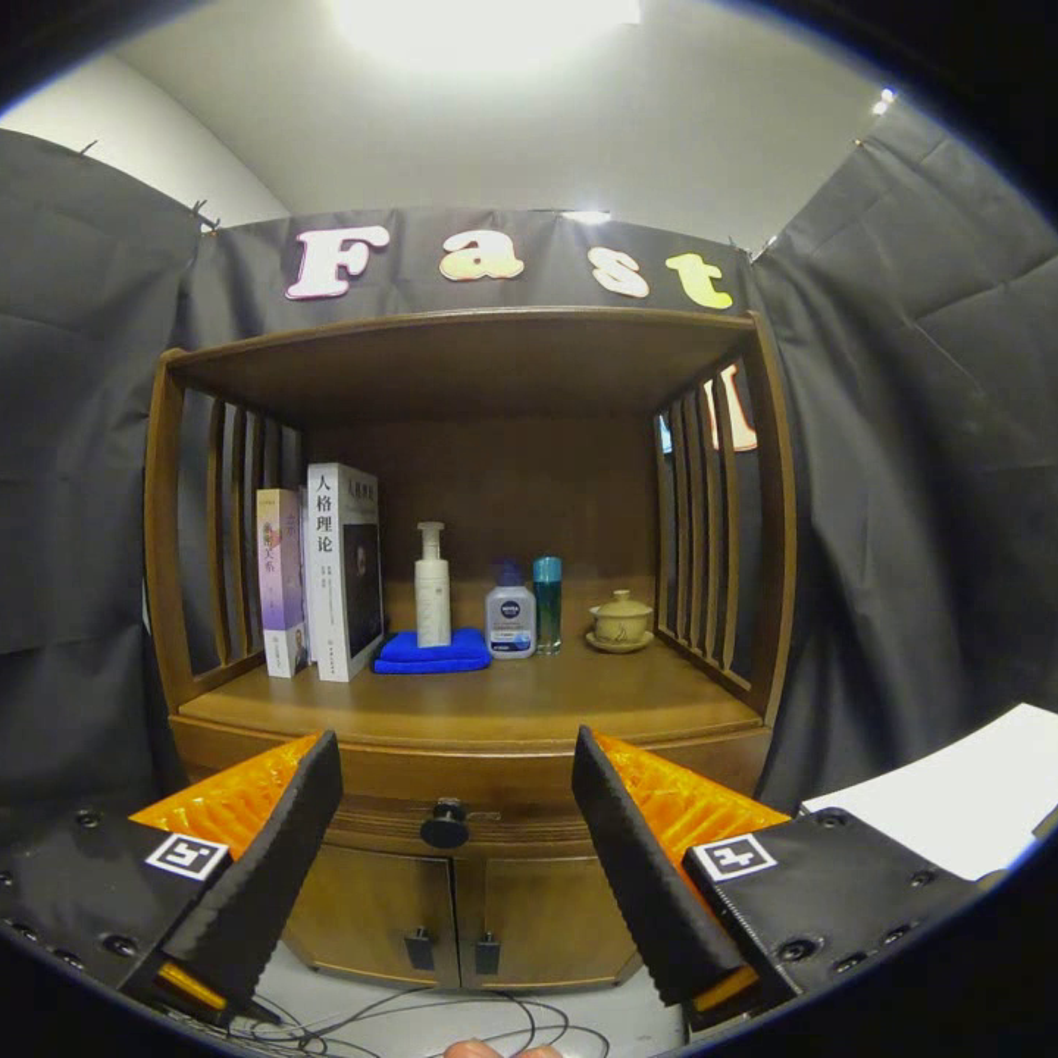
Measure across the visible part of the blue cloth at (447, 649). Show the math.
Actual size ~ 12.5 cm
Edges: (379, 655), (487, 647)
Size in the image = sqrt((487 - 379)**2 + (655 - 647)**2) = 108 px
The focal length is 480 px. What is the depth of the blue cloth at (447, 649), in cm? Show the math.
Depth = focal length * actual size / size in the image = 480 * 12.5 / 108 = 55.6 cm
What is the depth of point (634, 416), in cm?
66.3
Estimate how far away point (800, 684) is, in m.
0.931
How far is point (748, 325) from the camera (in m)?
0.327
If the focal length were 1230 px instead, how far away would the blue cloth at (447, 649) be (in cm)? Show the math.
Depth = focal length * actual size / size in the image = 1230 * 12.5 / 108 = 142.4 cm
